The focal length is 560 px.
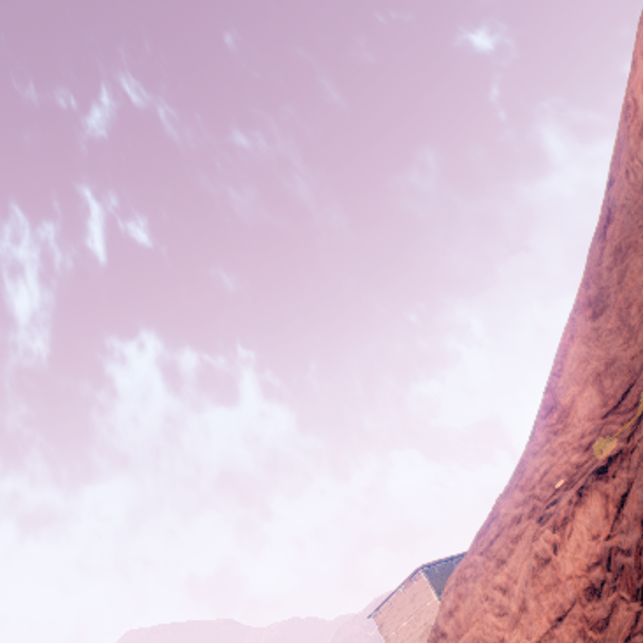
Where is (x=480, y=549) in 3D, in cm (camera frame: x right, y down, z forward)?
(492, 721, 1720)

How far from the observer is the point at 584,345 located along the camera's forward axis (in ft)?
52.0

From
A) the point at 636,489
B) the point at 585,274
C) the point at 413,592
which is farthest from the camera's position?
the point at 413,592

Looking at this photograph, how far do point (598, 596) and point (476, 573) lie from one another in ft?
21.4

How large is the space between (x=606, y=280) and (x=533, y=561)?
7.49m

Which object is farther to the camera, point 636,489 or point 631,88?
point 631,88

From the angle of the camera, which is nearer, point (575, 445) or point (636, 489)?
point (636, 489)

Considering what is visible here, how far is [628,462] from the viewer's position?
10832mm

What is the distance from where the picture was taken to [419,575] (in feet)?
127

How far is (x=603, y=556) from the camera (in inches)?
422

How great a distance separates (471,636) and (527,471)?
16.1 feet

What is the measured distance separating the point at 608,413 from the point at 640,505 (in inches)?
174

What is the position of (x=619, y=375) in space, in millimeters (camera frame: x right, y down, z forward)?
(7260, 1441, 14235)

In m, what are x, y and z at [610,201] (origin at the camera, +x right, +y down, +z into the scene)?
(7.49, -2.99, 15.65)

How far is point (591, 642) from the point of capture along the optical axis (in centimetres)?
1006

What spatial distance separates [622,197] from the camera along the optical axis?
48.7ft

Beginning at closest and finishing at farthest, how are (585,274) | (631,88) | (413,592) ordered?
(631,88)
(585,274)
(413,592)

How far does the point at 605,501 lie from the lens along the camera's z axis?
11264mm

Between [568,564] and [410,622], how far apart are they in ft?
106

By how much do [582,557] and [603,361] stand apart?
552cm

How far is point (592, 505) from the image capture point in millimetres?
11648

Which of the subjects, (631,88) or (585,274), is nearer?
(631,88)

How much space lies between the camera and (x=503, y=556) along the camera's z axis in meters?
15.4
